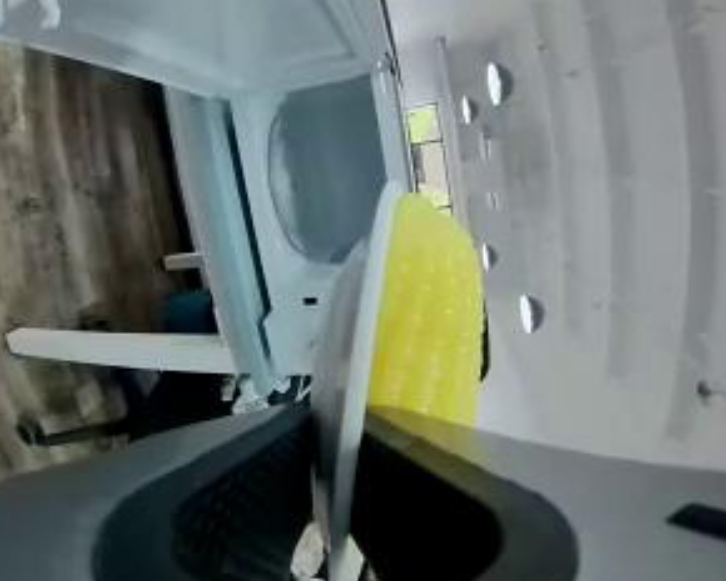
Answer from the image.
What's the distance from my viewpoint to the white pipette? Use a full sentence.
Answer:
The camera can't see the white pipette from here.
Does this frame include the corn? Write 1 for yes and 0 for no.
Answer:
1
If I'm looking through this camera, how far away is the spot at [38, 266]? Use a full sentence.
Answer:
The image puts the spot at [38, 266] at a depth of 82 cm.
